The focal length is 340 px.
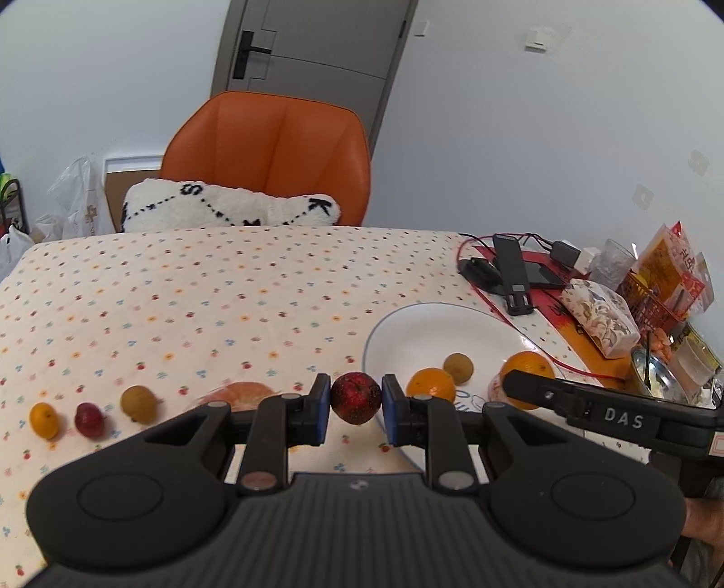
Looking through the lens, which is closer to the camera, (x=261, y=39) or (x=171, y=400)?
(x=171, y=400)

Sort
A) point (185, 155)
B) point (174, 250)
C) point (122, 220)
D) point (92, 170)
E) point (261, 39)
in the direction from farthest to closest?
point (261, 39) > point (92, 170) > point (185, 155) > point (122, 220) > point (174, 250)

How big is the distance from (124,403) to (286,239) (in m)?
0.304

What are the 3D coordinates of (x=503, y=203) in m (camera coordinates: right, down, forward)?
(0.496, -0.340, 1.044)

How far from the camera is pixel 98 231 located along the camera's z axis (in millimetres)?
1104

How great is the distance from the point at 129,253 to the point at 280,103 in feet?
1.788

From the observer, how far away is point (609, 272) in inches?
20.45

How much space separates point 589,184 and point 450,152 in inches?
24.42

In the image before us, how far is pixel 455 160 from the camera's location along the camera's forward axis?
1.211 metres

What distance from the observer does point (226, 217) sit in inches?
24.54

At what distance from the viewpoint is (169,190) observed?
1.939 ft

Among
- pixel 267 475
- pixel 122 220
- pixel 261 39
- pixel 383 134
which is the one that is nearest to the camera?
pixel 267 475

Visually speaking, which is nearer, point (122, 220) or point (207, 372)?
point (207, 372)

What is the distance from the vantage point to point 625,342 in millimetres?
385

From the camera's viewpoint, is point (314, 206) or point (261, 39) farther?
point (261, 39)

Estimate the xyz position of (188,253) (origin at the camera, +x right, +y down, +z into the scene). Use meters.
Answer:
(-0.197, -0.057, 0.355)

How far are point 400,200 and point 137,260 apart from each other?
54.46 inches

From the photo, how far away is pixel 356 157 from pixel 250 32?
1.069 metres

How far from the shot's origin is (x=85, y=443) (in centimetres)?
15.6

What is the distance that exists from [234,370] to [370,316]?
151mm

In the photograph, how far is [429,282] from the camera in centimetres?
42.9

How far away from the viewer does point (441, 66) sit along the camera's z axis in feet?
3.851

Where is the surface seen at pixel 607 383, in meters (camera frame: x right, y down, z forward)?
(0.339, 0.110, 0.357)
